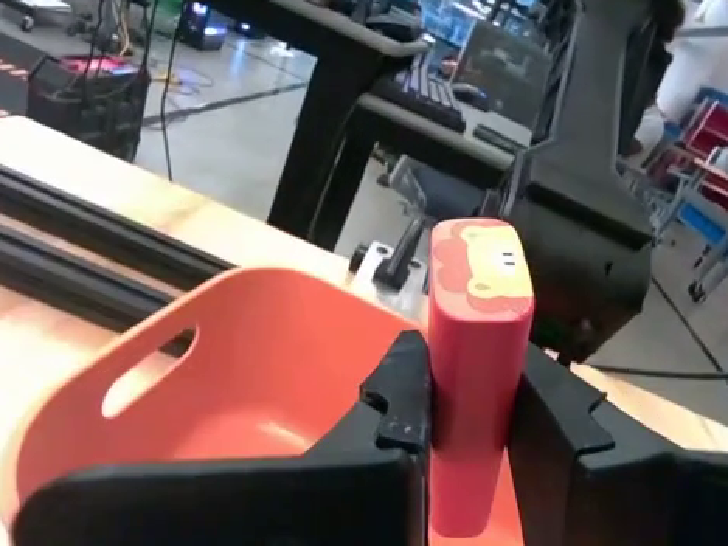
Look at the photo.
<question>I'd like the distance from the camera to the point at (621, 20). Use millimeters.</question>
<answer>The distance between the lens and the point at (621, 20) is 313 mm.</answer>
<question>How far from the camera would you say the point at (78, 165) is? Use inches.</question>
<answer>The range from the camera to the point at (78, 165) is 15.9 in.</answer>
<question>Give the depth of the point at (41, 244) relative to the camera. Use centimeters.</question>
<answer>From the lens, the point at (41, 244) is about 27.7 cm away.</answer>
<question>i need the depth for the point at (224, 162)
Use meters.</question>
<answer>The camera is separated from the point at (224, 162) by 2.638 m.</answer>
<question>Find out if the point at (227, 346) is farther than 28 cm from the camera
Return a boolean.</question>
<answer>false</answer>
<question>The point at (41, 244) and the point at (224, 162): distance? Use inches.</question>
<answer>The vector from the point at (41, 244) to the point at (224, 162) has a length of 97.7 in.</answer>
